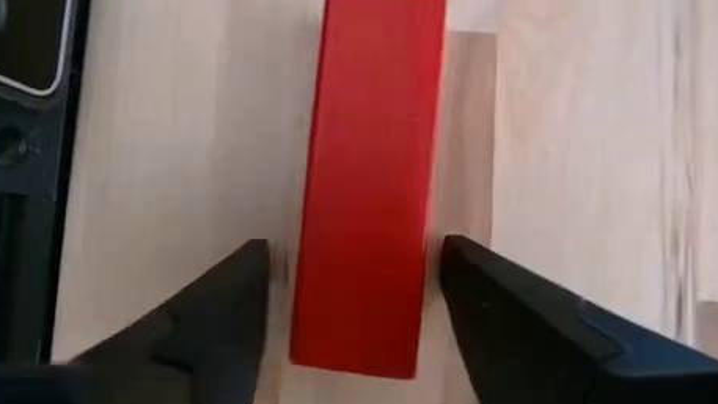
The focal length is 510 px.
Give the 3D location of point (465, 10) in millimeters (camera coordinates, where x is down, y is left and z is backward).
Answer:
(-43, -24, -113)

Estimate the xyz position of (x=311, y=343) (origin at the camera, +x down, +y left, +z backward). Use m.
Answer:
(0.024, 0.008, -0.089)

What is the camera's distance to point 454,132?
112 mm

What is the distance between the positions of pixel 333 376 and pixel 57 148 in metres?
0.076

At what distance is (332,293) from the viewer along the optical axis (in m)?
0.090

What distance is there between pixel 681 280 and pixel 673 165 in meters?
0.024

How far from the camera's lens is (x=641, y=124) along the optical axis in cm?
11.4

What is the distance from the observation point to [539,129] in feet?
0.370

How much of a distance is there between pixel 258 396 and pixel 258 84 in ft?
0.220

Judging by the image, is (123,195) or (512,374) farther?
(123,195)

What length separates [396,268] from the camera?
0.299 ft

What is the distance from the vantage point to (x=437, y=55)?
0.094 metres

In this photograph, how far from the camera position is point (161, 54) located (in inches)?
4.28

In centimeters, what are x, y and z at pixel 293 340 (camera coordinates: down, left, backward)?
(2.4, 1.2, -9.0)

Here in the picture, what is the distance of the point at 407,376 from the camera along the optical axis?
0.296 ft

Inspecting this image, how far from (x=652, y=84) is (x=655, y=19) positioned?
0.015 metres

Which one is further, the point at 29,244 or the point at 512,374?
the point at 29,244

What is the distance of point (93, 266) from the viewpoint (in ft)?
0.350

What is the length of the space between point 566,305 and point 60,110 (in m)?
0.104

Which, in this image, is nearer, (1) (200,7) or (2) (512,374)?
(2) (512,374)

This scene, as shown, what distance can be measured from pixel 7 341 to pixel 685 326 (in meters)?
0.145
